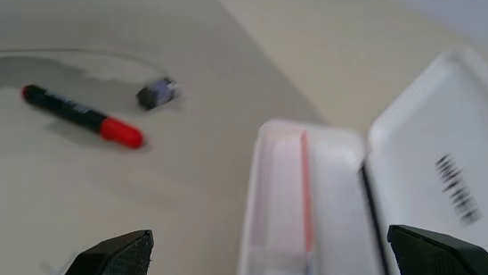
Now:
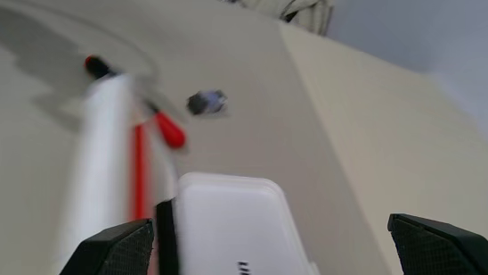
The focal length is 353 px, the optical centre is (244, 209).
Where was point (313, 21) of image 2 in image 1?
out of view
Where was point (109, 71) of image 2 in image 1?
[46, 94]
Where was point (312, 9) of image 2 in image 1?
out of view
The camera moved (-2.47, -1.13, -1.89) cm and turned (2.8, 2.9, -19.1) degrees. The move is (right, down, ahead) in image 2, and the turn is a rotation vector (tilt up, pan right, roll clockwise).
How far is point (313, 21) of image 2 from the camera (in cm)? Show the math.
Match in image 1: out of view, so can't triangulate
Estimated depth ≈ 96.2 cm
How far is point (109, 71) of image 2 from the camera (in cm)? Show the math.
Match in image 1: (46, 94)
Lens distortion: small
With the camera's turn undone = (46, 94) rotated by (-2.8, -2.9, 19.1) degrees = (73, 48)
Disparity in x = 73 − 109 = -36 px
Pixels from centre = 73 − 244 = -171 px
Depth = (focal length × move right − pixels from centre × move ahead) ÷ disparity = (353 × (-2.47) − (-171) × (-1.89)) ÷ (-36) = (-871.91 − 323.19) ÷ (-36) = -1195.1 ÷ (-36) = 33.2 cm
